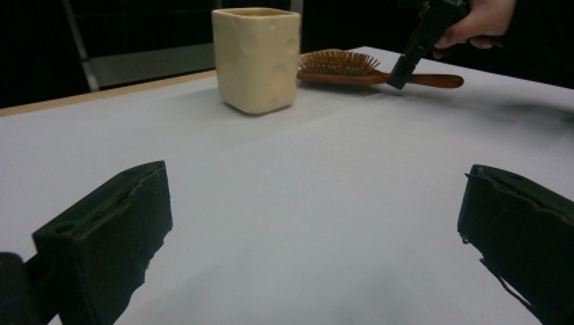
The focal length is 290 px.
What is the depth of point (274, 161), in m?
0.271
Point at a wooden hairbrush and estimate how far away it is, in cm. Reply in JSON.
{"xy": [329, 65], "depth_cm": 44.0}
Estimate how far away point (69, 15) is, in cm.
131.7
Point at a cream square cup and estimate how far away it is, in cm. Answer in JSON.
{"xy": [256, 31], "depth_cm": 30.1}
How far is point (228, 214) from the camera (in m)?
0.210
